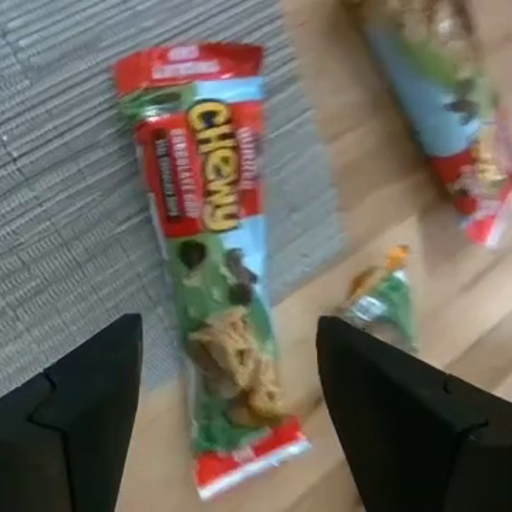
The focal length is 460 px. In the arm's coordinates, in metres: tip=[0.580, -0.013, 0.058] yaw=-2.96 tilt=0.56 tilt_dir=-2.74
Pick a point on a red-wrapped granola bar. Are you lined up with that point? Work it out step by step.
Red-wrapped granola bar: at (214, 256)
Where the gripper would land: (201, 319)
Gap right in the image ~ 0.003 m
Gap up in the image ~ 0.018 m
Image right, in the arm's axes = (cos(yaw), sin(yaw)) = (cos(-2.96), sin(-2.96)) = (-0.984, -0.181)
Image up, in the arm's axes = (-sin(yaw), cos(yaw)) = (0.181, -0.984)
Move = gap right * image right + gap up * image up = 0.003 * (-0.984, -0.181) + 0.018 * (0.181, -0.984) = (0.000, -0.018) m
Target = tip + move = (0.580, -0.013) + (0.000, -0.018) = (0.580, -0.031) m
Length of the move = sqrt(0.000**2 + (-0.018)**2) = 0.018 m
Lined up (within 0.02 m)? 0.018 < 0.02, so yes
